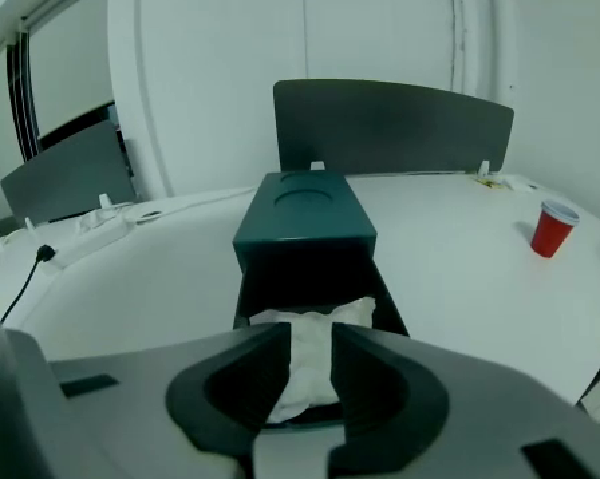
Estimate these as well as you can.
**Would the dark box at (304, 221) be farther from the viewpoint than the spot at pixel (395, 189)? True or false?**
False.

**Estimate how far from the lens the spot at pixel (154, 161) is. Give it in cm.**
52.4 cm.

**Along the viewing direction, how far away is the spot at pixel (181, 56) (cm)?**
39.1 cm.

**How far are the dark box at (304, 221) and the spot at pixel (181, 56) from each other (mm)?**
604 mm.

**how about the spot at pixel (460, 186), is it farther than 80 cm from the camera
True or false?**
False.

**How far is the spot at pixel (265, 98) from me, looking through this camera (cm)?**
49.1 cm.

